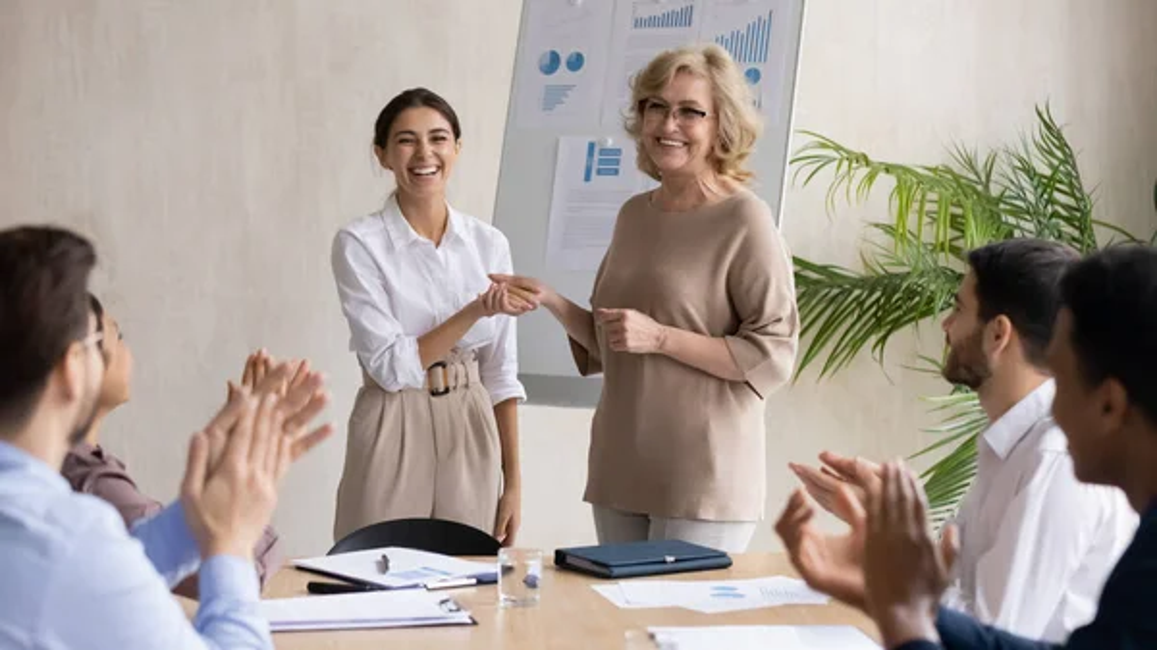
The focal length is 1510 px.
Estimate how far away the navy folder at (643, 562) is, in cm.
299.5
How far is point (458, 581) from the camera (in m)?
2.850
